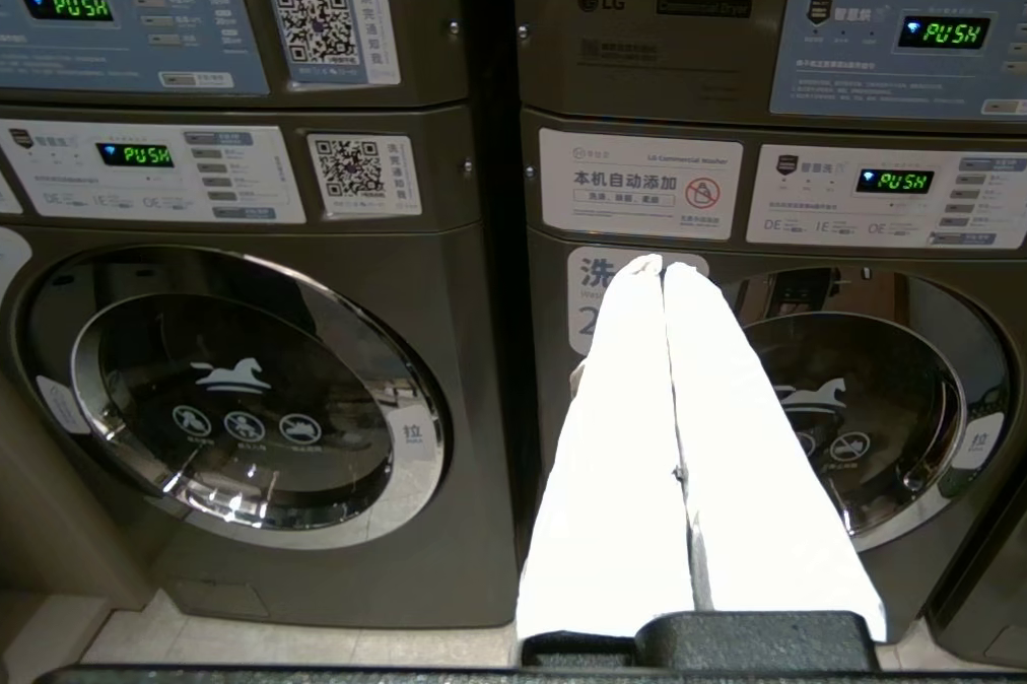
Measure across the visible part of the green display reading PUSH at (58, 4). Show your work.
Actual size ~ 7.4 cm
Opposite edges: (24, 3), (109, 6)
Size in the image = sqrt((109 - 24)**2 + (6 - 3)**2) = 85 px
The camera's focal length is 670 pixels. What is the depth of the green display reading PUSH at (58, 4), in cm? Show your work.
Distance = focal length * actual size / size in the image = 670 * 7.4 / 85 = 58.3 cm
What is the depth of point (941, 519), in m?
0.995
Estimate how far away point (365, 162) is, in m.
0.674
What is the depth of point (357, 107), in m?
0.638
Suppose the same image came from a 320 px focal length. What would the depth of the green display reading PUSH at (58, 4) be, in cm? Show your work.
Distance = focal length * actual size / size in the image = 320 * 7.4 / 85 = 27.9 cm
